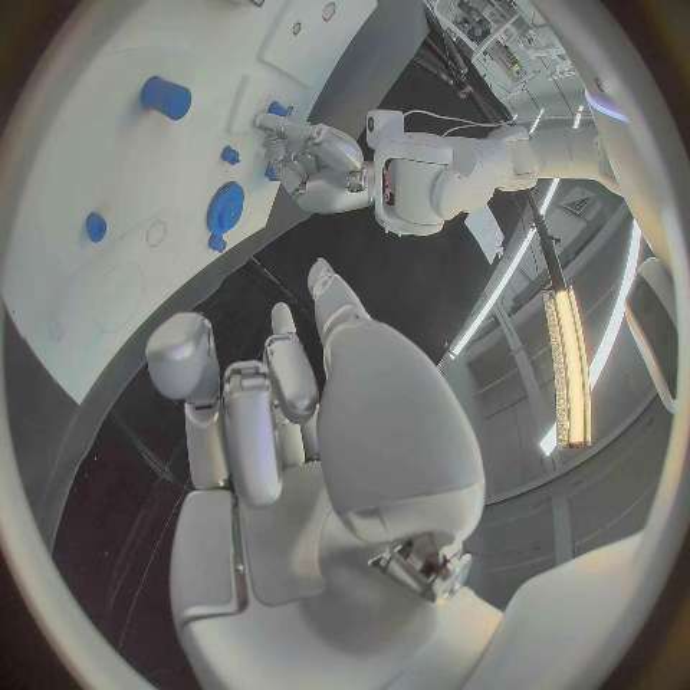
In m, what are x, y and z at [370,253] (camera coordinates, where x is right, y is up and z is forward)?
(0.171, 0.391, 0.983)

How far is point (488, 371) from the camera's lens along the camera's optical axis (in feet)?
8.001

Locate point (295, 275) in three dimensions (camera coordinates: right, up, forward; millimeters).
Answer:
(-234, 307, 1020)

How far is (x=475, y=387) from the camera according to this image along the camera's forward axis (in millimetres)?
2563

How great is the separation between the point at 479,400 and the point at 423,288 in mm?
2484

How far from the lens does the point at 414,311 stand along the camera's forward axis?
106.6cm

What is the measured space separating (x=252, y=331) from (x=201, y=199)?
752 mm

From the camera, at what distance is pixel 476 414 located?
241.1 centimetres

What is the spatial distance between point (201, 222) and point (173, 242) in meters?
0.045

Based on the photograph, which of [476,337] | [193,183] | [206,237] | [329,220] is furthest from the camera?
[476,337]

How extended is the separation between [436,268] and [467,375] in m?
2.205

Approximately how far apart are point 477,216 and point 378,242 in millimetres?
653

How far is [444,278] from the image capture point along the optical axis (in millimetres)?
1007

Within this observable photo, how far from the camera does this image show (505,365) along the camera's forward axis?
2.254 metres

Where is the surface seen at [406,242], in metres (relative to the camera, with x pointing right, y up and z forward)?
(0.368, 0.447, 0.956)

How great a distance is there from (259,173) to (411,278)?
95.0cm

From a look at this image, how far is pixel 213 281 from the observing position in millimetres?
300

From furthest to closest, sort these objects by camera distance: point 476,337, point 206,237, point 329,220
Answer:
point 476,337 → point 329,220 → point 206,237

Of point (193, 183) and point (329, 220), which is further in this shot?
point (329, 220)

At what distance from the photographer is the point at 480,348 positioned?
244.2 cm

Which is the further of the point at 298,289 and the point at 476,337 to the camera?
the point at 476,337

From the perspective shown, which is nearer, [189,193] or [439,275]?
[189,193]

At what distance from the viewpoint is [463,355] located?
2.585m
